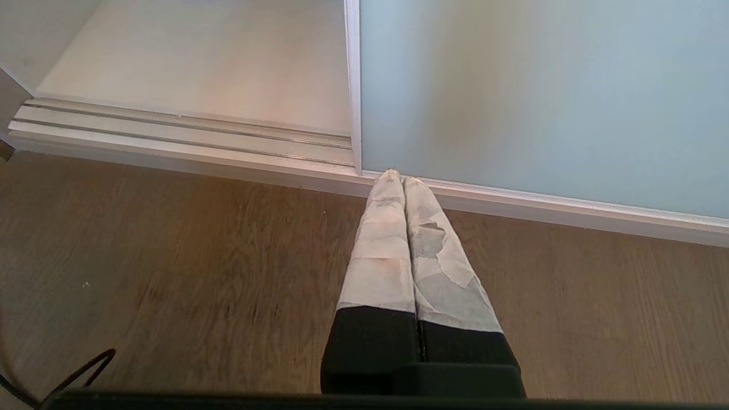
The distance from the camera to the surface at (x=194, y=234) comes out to 75.3 cm.
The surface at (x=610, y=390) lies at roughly 64.7 cm from the camera.
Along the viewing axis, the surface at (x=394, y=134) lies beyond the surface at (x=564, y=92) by 12.8 cm.
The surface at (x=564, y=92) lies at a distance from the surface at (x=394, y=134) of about 25.2 cm.
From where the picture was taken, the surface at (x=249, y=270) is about 72.4 cm away.
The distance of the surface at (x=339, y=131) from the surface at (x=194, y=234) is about 36.7 cm.
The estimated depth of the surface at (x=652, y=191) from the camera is 64.6 cm.
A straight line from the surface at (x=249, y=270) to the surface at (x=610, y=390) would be 70.0 cm long.
